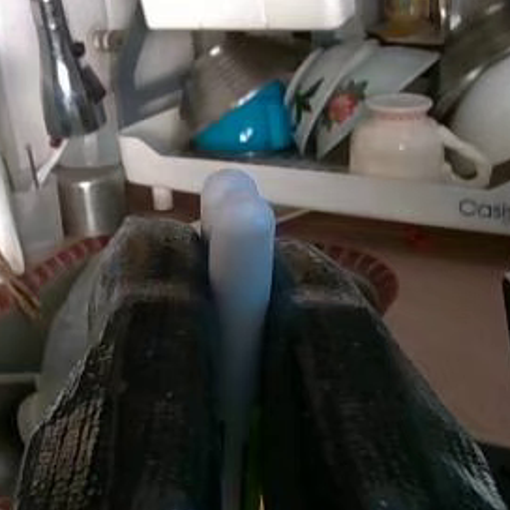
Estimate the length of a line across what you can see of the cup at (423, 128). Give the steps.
Physical size ≈ 7.4 cm
Opposite edges: (418, 179), (426, 99)
Apparent size = √((426 - 418)² + (179 - 99)²) = 80 px
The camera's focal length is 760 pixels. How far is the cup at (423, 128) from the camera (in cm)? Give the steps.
Depth = focal length × physical size / apparent size = 760 × 7.4 / 80 = 70.3 cm
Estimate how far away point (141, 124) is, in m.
0.880
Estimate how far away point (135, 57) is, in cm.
86.7
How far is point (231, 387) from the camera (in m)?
0.083
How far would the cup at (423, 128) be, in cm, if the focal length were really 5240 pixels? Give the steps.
Depth = focal length × physical size / apparent size = 5240 × 7.4 / 80 = 484.7 cm
